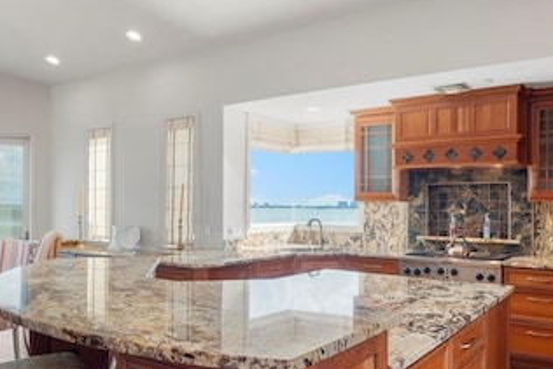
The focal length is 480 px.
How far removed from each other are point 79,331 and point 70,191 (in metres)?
5.86

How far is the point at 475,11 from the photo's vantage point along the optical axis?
139 inches

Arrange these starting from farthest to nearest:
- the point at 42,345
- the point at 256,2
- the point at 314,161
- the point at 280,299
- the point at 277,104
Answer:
1. the point at 314,161
2. the point at 277,104
3. the point at 256,2
4. the point at 42,345
5. the point at 280,299

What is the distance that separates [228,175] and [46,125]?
3.30 m

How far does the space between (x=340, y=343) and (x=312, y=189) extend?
15.5ft

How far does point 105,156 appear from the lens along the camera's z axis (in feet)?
20.6

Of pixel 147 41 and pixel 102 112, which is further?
pixel 102 112

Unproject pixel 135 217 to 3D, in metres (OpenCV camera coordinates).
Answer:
(-1.69, 0.41, 5.89)

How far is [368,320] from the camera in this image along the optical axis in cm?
129

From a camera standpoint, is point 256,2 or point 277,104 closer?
point 256,2

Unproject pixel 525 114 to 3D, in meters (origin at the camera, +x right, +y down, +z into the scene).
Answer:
(2.17, -0.60, 4.15)

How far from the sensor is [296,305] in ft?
5.09

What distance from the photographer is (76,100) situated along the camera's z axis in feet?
21.7

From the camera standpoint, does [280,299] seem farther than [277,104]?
No

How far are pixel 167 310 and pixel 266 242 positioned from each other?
13.3 feet

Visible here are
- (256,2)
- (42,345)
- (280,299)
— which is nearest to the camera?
(280,299)

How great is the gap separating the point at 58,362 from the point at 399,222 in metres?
3.98

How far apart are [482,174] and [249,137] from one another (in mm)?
2447

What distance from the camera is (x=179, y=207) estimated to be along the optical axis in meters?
5.46

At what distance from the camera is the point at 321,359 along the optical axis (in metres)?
1.05

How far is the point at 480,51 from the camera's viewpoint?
11.5ft

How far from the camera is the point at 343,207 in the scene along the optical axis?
18.2ft

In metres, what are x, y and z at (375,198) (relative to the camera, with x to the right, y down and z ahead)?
(1.04, 0.16, 5.02)
